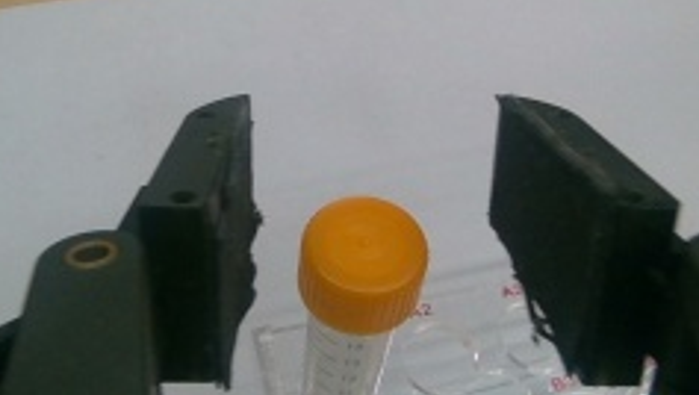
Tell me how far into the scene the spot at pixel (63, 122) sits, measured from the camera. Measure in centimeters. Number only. 28.7
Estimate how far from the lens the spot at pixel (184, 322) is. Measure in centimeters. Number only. 7.9
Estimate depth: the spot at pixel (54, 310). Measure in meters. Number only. 0.061
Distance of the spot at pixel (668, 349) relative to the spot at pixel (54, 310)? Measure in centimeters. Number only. 6.6
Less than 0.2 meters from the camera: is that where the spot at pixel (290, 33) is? No
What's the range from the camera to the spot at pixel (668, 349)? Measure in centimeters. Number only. 7.6
